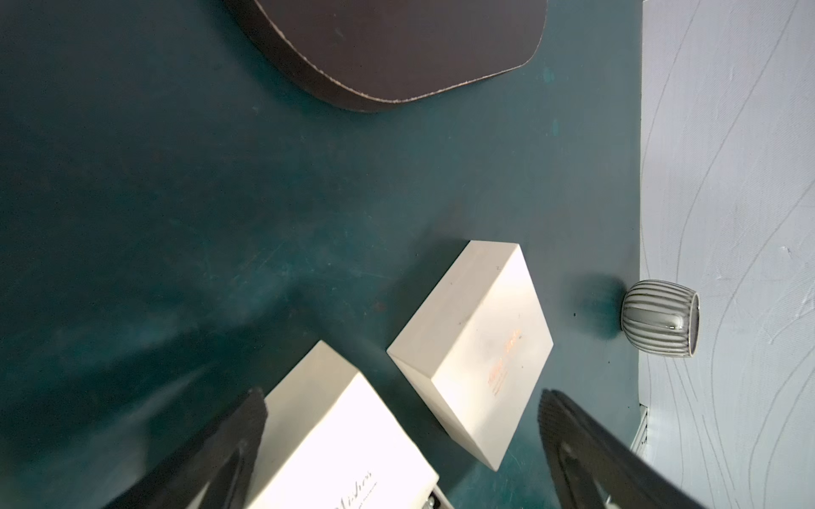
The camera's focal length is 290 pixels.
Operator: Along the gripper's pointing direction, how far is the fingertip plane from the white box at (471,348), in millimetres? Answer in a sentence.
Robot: To be level with the white box at (471,348), the gripper must still advance 45 mm.
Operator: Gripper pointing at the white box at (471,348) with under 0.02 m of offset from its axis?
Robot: no
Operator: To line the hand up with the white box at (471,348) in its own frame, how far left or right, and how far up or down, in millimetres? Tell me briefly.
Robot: Go 34 mm right and 20 mm down.
